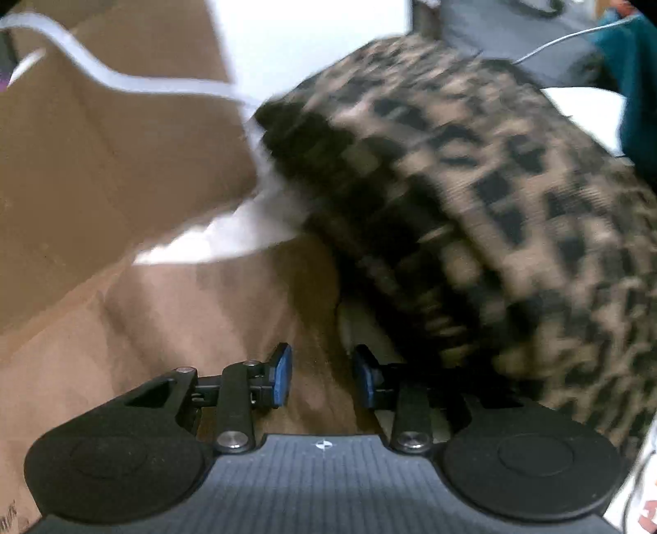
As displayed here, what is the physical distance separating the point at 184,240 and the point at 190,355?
0.369 feet

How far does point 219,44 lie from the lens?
0.160 metres

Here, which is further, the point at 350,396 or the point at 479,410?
the point at 350,396

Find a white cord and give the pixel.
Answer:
(123, 78)

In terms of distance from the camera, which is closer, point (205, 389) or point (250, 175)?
point (205, 389)

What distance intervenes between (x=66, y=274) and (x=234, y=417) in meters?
0.281

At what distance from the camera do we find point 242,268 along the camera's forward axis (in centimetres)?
20.1

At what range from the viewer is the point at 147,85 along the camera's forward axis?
0.506ft

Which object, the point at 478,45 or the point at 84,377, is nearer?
the point at 84,377

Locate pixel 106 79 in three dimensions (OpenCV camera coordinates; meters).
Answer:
(-0.151, -0.137, 0.132)

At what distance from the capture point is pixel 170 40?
13.8cm

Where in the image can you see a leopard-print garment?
[493,206]

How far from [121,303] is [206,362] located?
79 mm

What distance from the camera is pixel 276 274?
0.195m

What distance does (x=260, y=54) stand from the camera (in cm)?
18.4

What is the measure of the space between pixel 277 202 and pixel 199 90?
0.369ft

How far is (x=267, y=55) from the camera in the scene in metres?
0.187

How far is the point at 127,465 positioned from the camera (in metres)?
0.041

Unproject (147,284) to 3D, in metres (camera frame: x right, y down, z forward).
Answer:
(-0.121, 0.003, 0.180)
